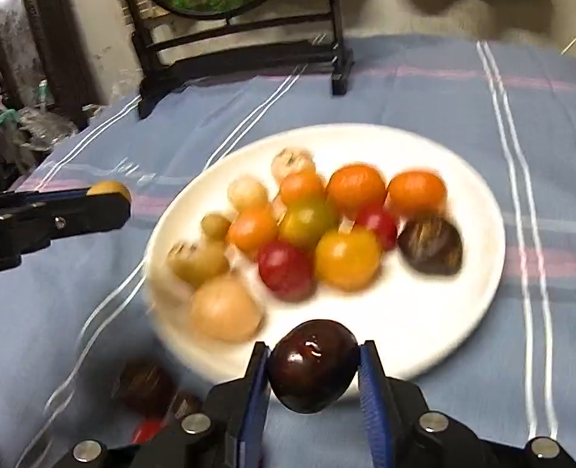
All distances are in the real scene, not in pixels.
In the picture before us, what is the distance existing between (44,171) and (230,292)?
1.579ft

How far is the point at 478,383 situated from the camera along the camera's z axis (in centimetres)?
17.6

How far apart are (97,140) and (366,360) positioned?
59.2 centimetres

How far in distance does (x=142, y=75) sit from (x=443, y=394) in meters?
0.657

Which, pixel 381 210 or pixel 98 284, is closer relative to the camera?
pixel 381 210

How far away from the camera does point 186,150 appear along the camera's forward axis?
1.445ft

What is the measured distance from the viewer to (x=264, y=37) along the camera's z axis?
1.155 metres

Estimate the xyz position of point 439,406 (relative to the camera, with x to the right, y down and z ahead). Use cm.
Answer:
(8.0, 9.2, 17.3)

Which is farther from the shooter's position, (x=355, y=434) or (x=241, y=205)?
(x=241, y=205)

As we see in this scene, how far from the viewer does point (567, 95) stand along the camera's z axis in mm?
365

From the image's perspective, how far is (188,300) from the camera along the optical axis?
0.252 m

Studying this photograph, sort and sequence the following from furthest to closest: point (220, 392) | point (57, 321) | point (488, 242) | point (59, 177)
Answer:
point (59, 177)
point (57, 321)
point (488, 242)
point (220, 392)

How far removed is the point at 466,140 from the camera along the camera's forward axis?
1.101ft

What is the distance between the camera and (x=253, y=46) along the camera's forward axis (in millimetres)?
553

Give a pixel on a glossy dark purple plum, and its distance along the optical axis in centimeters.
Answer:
[314,373], 10.2 centimeters

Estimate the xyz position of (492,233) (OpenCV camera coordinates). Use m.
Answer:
(0.133, -0.002, 0.218)

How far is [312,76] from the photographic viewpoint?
0.557m

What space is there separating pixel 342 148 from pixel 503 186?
149mm
